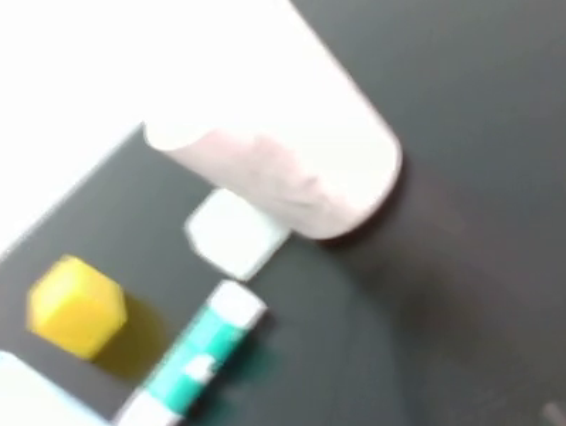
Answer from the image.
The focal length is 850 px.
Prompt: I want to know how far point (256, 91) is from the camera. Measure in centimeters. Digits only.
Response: 28.7

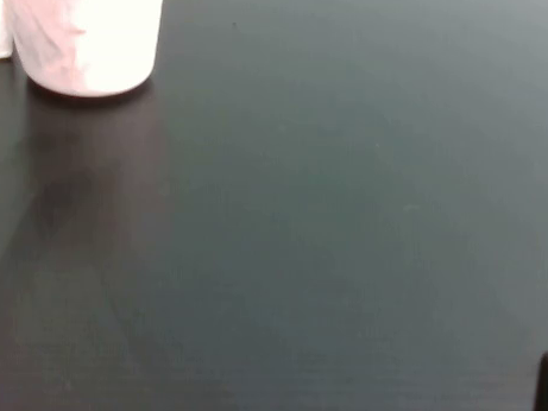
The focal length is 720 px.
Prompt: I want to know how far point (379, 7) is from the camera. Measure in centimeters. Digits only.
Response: 39.6

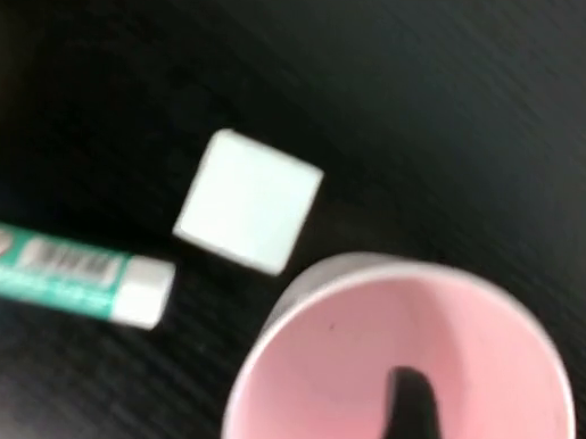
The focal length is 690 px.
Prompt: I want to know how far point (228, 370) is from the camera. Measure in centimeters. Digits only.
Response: 24.5

